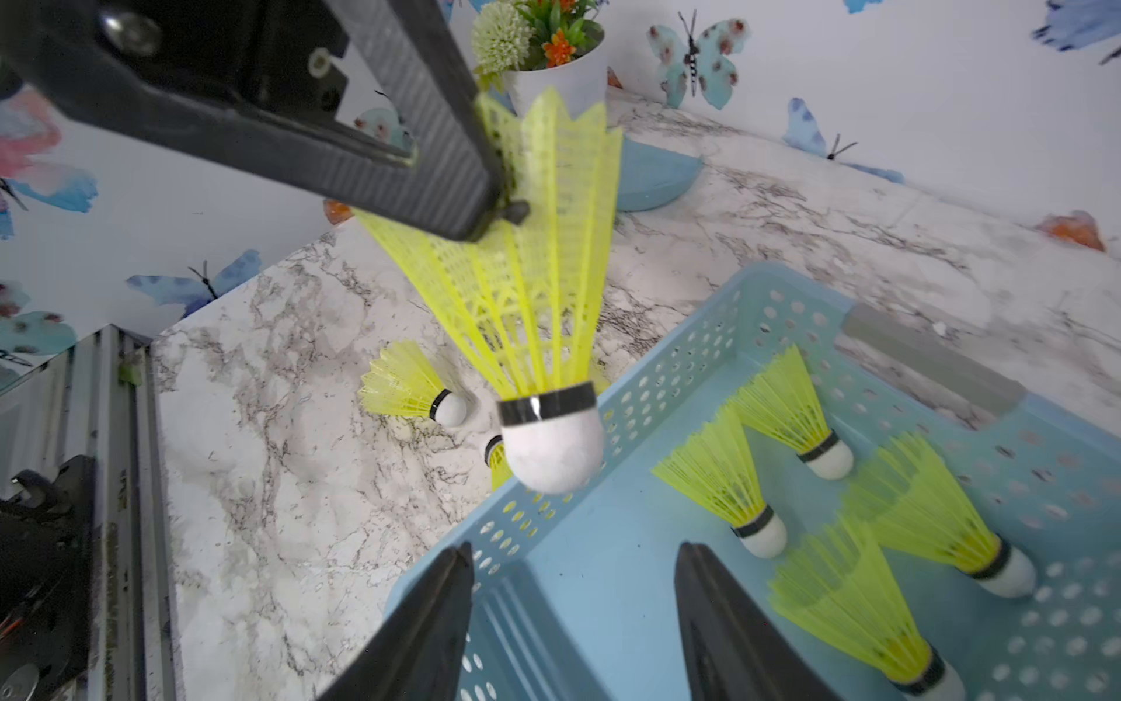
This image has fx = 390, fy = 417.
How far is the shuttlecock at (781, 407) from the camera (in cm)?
24.1
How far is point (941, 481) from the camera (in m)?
0.204
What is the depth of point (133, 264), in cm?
48.7
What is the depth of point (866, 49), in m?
0.362
